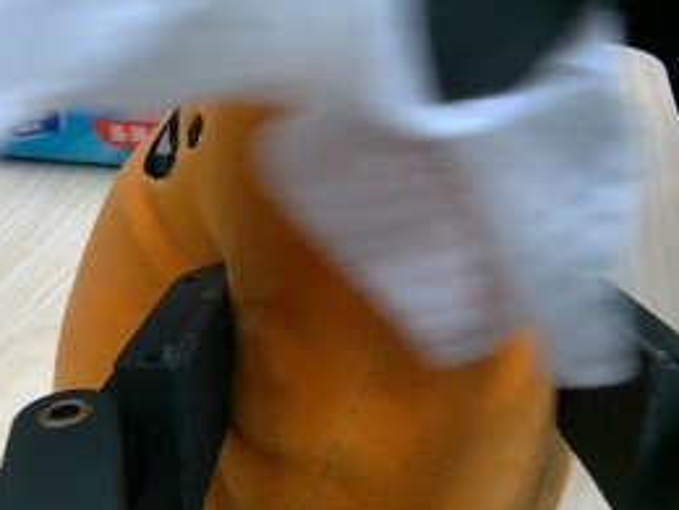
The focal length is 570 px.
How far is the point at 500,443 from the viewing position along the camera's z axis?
81mm

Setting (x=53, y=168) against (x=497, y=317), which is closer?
(x=497, y=317)

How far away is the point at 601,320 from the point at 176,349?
55 millimetres

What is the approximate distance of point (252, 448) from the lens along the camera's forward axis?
0.084m

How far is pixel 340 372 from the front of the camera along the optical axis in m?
0.080

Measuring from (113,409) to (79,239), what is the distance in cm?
19.8

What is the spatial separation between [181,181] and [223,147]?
1.6 centimetres

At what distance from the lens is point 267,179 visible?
0.078 metres

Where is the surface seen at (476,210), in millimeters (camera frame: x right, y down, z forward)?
(17, -6, 72)

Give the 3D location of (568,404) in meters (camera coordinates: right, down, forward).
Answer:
(0.035, 0.023, 0.086)

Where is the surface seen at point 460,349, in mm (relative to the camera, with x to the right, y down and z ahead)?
(17, 13, 79)

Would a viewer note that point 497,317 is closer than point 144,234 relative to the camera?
Yes

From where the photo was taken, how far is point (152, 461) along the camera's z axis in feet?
0.218

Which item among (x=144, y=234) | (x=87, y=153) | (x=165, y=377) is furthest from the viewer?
(x=87, y=153)

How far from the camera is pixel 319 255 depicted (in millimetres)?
78

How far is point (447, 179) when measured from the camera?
0.233 feet

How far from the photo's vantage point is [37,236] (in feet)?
0.792

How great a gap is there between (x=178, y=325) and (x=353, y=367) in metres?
0.025

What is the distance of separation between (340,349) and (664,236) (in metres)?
0.225

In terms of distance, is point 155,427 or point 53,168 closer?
point 155,427

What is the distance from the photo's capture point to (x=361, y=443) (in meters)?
0.080

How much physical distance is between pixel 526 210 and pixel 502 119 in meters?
0.012

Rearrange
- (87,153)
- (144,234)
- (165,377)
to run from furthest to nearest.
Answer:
(87,153) → (144,234) → (165,377)
